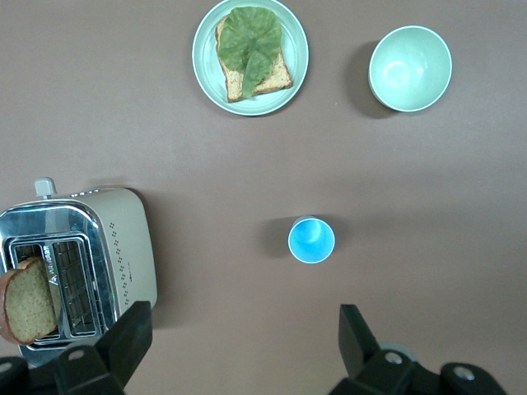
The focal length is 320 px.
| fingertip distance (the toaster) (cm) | 35.4 |
